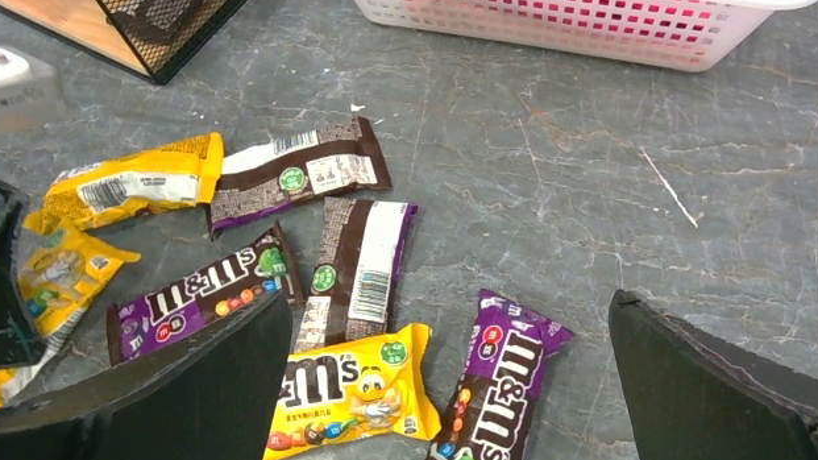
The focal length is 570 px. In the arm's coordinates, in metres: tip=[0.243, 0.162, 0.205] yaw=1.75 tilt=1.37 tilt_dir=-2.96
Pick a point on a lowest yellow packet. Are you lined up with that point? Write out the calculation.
Lowest yellow packet: at (74, 262)
Spot straight below the gripper: (465, 418)
Error right in the picture ≈ -0.245 m
Error up in the picture ≈ 0.097 m
Picture right, in the arm's axes = (cos(yaw), sin(yaw)) = (cos(1.75), sin(1.75)) = (-0.178, 0.984)
Picture up, in the arm's axes = (-sin(yaw), cos(yaw)) = (-0.984, -0.178)
Move = error right × picture right + error up × picture up = -0.245 × (-0.178, 0.984) + 0.097 × (-0.984, -0.178) = (-0.052, -0.258) m
Target = tip + move = (0.243, 0.162) + (-0.052, -0.258) = (0.191, -0.096) m
Length of the move = √((-0.052)² + (-0.258)²) = 0.263 m
Lined up (within 0.02 m)? 0.263 ≥ 0.02, so no
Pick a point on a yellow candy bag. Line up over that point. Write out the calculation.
Yellow candy bag: at (353, 392)
Spot straight below the gripper: (465, 418)
Error right in the picture ≈ -0.060 m
Error up in the picture ≈ 0.015 m
Picture right, in the arm's axes = (cos(yaw), sin(yaw)) = (cos(1.75), sin(1.75)) = (-0.178, 0.984)
Picture up, in the arm's axes = (-sin(yaw), cos(yaw)) = (-0.984, -0.178)
Move = error right × picture right + error up × picture up = -0.060 × (-0.178, 0.984) + 0.015 × (-0.984, -0.178) = (-0.004, -0.062) m
Target = tip + move = (0.243, 0.162) + (-0.004, -0.062) = (0.239, 0.100) m
Length of the move = √((-0.004)² + (-0.062)²) = 0.062 m
Lined up before moving (within 0.02 m)? 0.062 ≥ 0.02, so no
